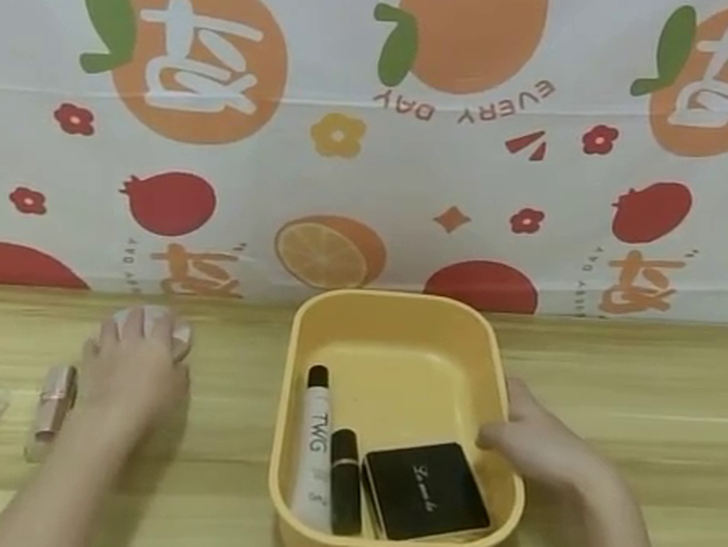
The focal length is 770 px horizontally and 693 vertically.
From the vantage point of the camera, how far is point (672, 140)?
24.73 inches

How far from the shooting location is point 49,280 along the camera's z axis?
715 millimetres

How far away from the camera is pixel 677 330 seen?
77.8cm

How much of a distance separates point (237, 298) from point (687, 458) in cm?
41.8

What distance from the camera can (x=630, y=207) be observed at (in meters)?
0.681

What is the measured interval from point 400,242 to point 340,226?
57 mm

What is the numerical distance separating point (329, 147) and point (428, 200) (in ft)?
0.341

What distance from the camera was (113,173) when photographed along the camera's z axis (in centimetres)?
61.3

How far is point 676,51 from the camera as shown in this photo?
1.843ft

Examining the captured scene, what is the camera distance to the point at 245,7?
51.6cm

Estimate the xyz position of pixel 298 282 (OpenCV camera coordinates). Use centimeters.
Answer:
(-5.9, 0.7, 71.9)

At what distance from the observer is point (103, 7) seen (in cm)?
50.7

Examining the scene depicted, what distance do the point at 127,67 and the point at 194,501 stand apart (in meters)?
0.334

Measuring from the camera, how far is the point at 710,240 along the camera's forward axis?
0.721m

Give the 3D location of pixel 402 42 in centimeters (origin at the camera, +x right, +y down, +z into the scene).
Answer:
(2.7, -18.5, 53.7)

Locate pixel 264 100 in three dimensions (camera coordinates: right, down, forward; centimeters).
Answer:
(-7.5, -14.4, 57.1)
